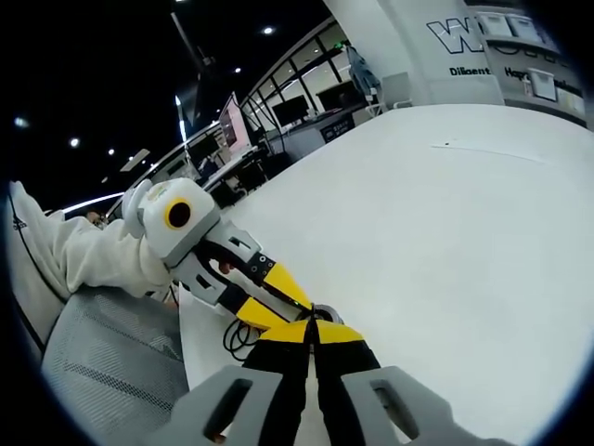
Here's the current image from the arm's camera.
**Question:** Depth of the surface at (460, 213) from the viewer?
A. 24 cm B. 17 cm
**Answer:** B

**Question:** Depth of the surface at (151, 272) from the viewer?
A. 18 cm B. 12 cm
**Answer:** A

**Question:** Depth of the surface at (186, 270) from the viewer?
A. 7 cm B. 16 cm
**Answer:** B

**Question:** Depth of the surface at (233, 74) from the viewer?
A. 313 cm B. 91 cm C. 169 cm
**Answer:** A

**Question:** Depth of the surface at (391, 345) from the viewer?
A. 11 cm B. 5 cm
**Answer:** A

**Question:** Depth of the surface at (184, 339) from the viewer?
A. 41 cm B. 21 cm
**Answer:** B

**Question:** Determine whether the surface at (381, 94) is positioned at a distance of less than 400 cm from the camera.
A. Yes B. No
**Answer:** A

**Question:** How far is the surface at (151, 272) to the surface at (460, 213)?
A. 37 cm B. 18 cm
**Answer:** A

